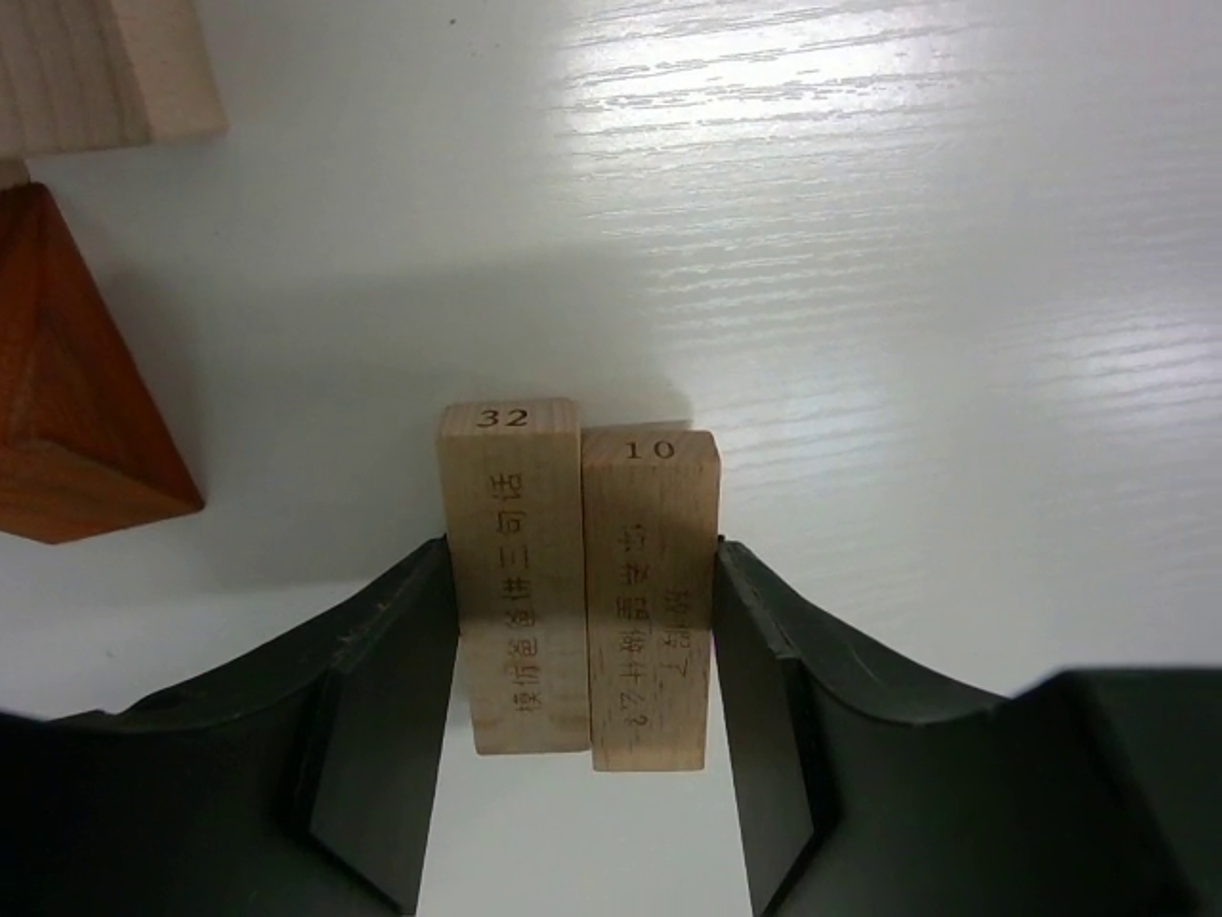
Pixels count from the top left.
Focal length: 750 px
Which way could the reddish-brown wedge block near x=90, y=467 slide in the image and risk hitting the pale block near x=510, y=457, left or right?
1: left
2: right
-> 2
Which way would a fan aimed from the reddish-brown wedge block near x=90, y=467 at the pale block near x=510, y=457 push the air, left or right as seen by the camera?
1: left
2: right
-> 2
